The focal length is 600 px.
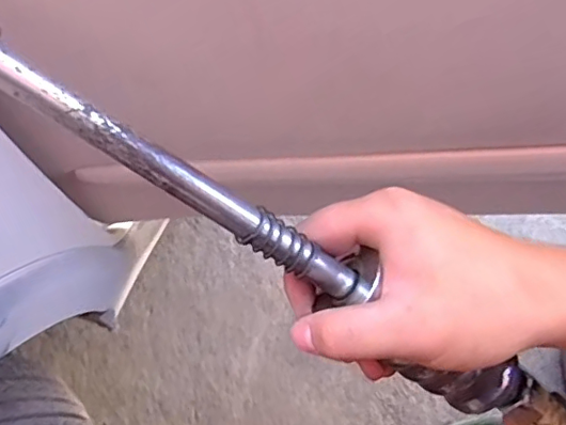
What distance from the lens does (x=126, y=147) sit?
0.244 m

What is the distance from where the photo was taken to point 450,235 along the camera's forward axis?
266 millimetres

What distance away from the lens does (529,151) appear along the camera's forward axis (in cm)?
46.7

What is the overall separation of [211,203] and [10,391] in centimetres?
40.2

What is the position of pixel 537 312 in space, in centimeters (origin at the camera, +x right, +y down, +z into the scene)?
(10.7, 4.2, 25.5)

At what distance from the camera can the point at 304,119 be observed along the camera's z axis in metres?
0.990

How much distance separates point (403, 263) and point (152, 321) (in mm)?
784

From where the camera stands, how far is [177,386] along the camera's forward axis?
92.3 centimetres

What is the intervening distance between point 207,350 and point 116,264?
382mm

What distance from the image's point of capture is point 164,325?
3.214ft

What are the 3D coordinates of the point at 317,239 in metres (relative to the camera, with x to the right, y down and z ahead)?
(0.016, 0.013, 0.286)

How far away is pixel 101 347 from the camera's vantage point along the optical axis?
957 mm

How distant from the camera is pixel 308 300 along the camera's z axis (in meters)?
0.295

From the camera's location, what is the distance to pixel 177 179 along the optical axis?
25.3 cm

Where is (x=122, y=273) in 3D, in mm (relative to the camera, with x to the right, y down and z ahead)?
(-177, 68, 662)
